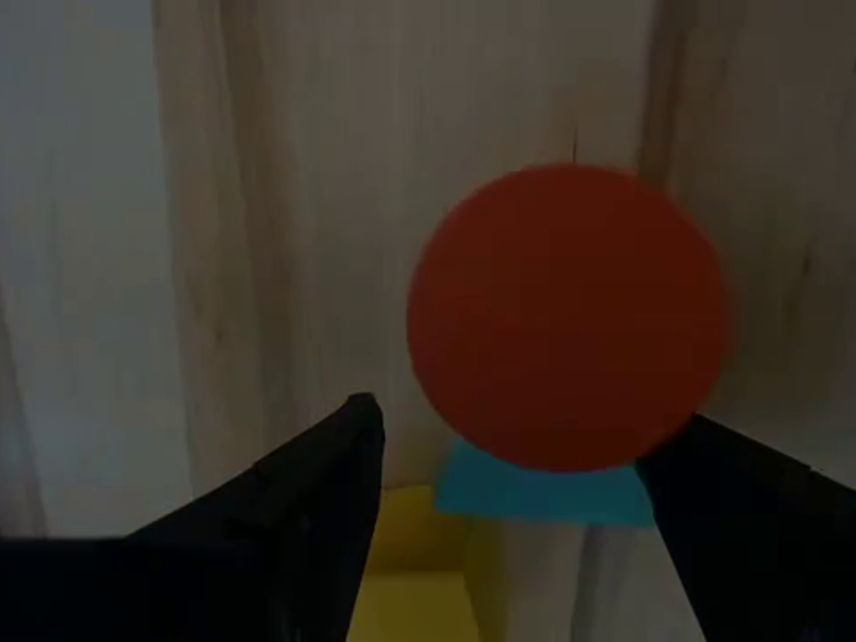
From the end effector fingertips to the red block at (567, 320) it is 6.0 cm.
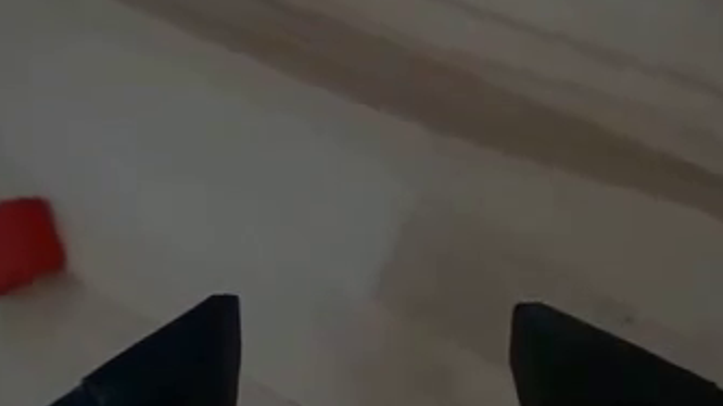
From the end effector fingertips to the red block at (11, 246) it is 21.2 cm.
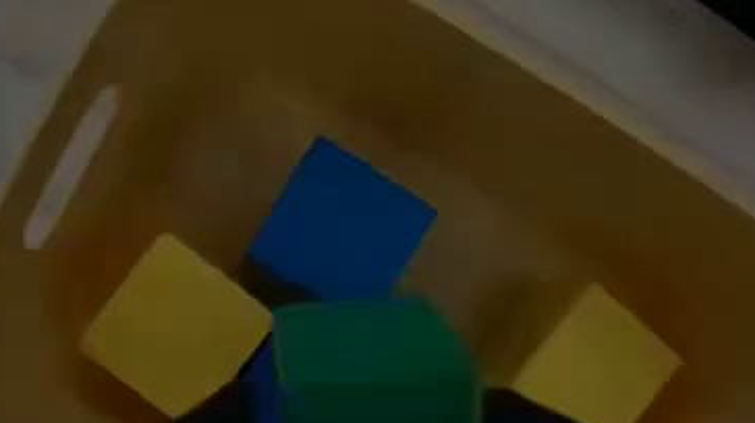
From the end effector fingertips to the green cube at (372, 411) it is 0.3 cm.
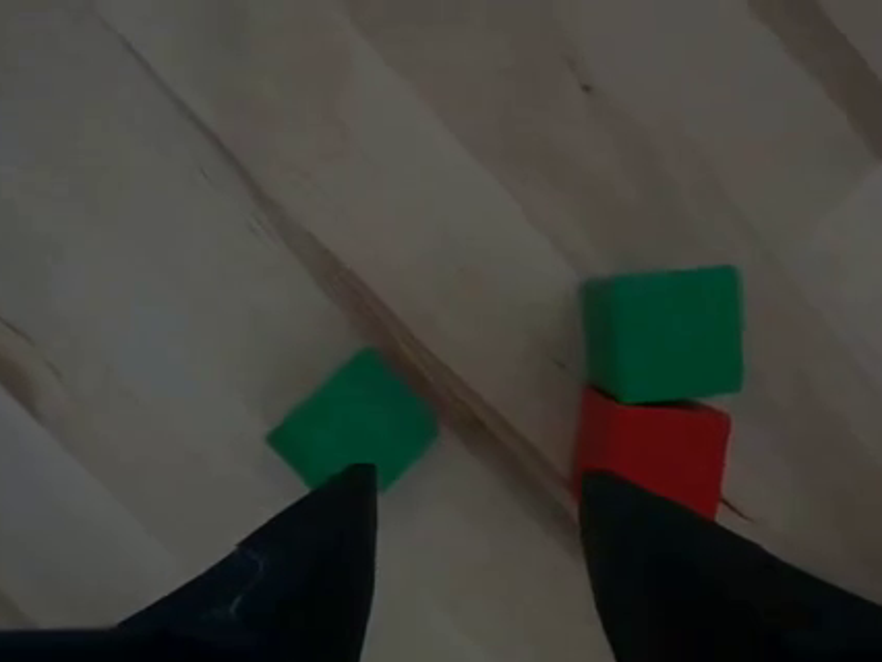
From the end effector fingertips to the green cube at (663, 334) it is 7.1 cm.
